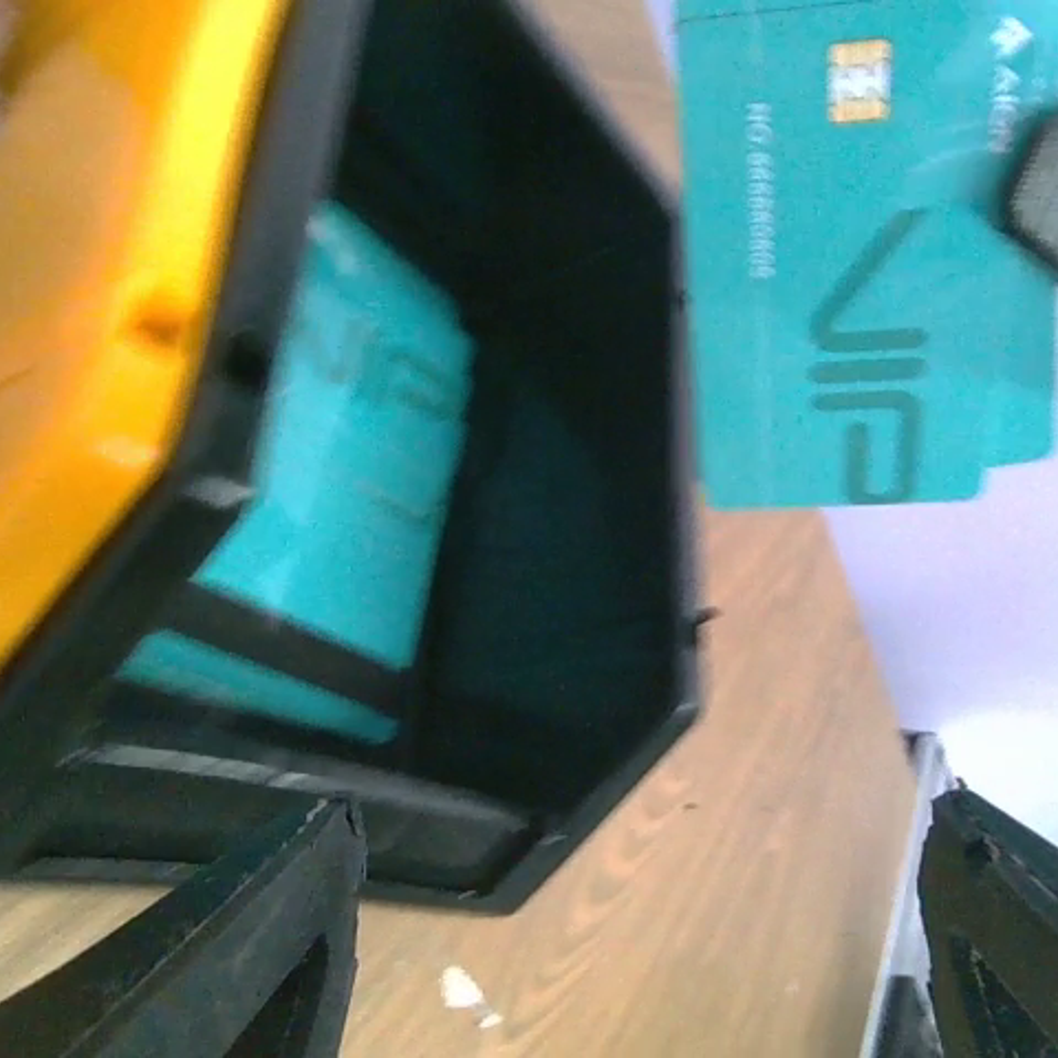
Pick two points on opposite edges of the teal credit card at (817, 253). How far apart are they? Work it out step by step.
Actual size ≈ 5.5 cm
Endpoints: (686, 253), (1026, 253)
Apparent size = 1026 - 686 = 340 px
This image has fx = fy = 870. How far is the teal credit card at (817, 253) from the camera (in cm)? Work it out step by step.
Distance from the camera = focal length * actual size / apparent size = 870 * 5.5 / 340 = 14.1 cm
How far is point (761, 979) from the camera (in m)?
0.340
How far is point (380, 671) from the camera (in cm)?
20.3
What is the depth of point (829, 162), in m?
0.133
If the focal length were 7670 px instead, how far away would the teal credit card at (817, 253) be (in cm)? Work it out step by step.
Distance from the camera = focal length * actual size / apparent size = 7670 * 5.5 / 340 = 124.1 cm
